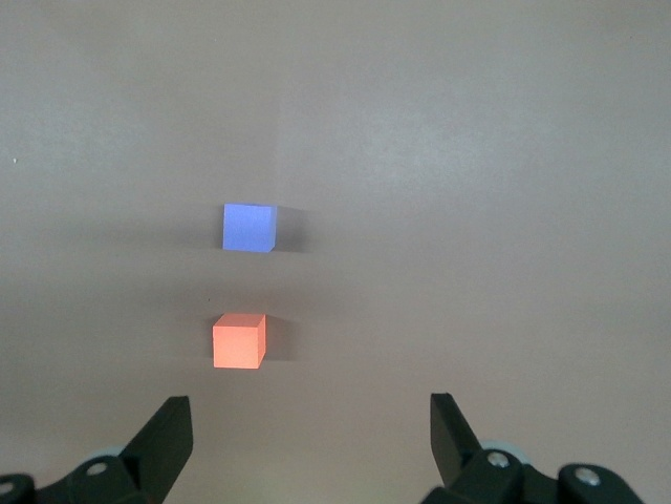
Prompt: I'm aiming for the blue block at pixel <250, 225>: left or right from here?
A. left B. right
Response: A. left

Prompt: Left/right offset of the orange block at pixel <238, 333> with respect to the end effector?
A. 12.2 cm to the left B. 12.2 cm to the right
Response: A. 12.2 cm to the left

Prompt: Along the approach vector, what's the offset from the TCP to the orange block at pixel <238, 333>?
A. 38.5 cm B. 90.3 cm C. 58.9 cm D. 25.1 cm
Response: A. 38.5 cm

